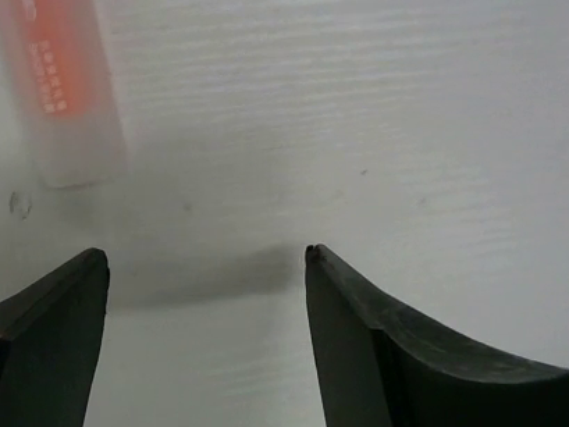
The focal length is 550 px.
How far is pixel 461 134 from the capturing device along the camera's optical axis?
16.6cm

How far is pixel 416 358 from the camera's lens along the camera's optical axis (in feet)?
0.25

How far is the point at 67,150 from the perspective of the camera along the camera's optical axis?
144 mm

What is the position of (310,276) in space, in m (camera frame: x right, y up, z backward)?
(0.006, -0.016, -0.142)

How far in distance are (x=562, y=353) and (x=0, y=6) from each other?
209mm

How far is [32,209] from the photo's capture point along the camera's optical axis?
0.15 m

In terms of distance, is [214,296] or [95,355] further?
[214,296]

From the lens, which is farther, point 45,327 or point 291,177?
point 291,177

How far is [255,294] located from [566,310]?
0.11 meters

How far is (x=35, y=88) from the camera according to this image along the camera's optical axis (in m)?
0.14

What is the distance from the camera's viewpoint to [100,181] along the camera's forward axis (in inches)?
5.88

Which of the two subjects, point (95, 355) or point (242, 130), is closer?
point (95, 355)

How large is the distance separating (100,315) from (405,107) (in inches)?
3.98

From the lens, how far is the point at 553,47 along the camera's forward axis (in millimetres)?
163

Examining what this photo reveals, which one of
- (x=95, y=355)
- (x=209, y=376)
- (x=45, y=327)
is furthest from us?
(x=209, y=376)

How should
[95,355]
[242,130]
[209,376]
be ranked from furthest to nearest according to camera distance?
[209,376], [242,130], [95,355]

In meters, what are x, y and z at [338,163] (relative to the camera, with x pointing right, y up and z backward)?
(0.015, 0.015, -0.162)

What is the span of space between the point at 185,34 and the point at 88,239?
0.211 feet

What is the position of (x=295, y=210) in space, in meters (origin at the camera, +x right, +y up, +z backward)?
(0.003, 0.001, -0.164)

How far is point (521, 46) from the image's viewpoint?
16.1cm

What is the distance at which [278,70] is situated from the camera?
149 millimetres

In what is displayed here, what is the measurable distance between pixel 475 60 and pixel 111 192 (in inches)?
4.30

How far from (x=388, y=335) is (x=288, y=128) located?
8.2cm
